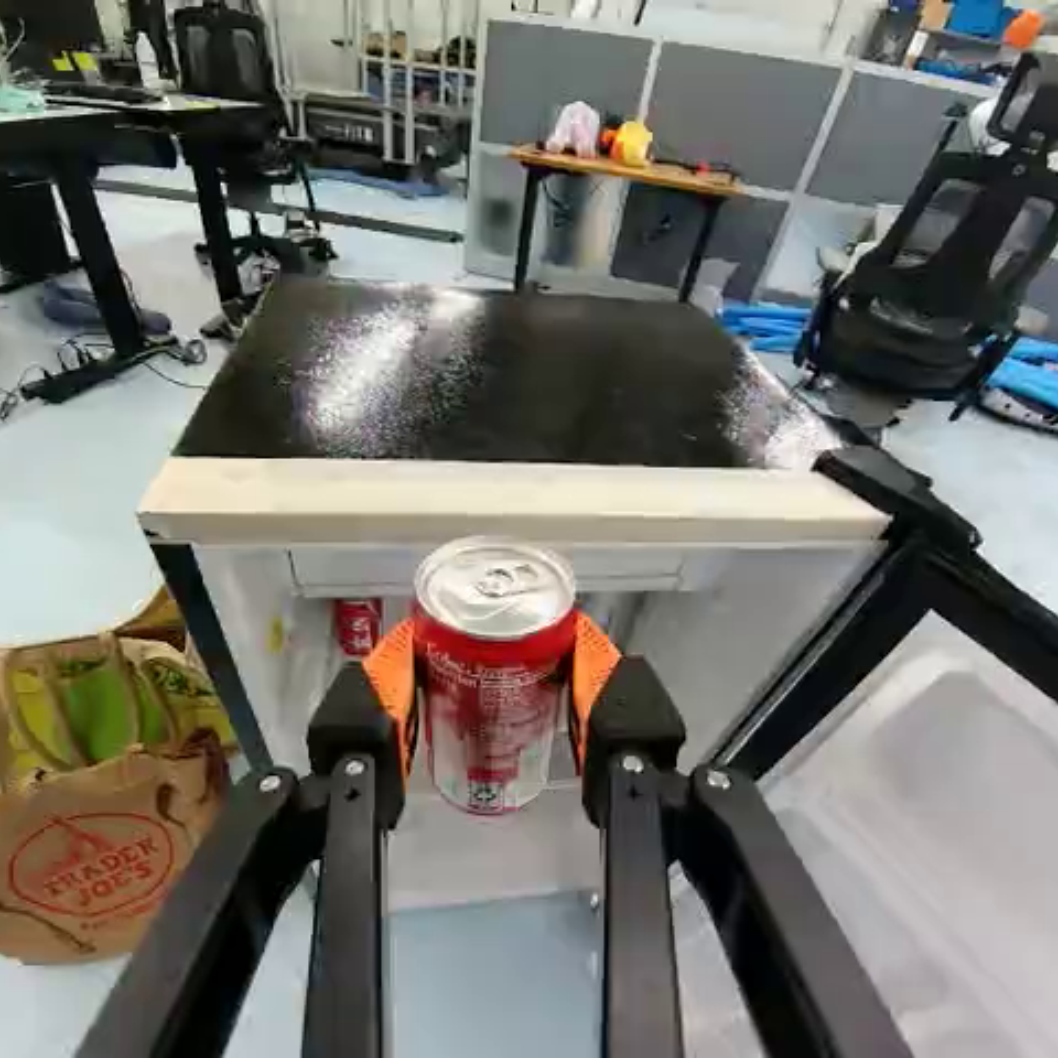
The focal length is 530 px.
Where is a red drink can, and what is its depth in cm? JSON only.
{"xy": [494, 600], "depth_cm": 16.2}
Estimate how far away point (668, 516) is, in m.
0.303
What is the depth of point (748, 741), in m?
0.433
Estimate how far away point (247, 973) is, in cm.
10.5
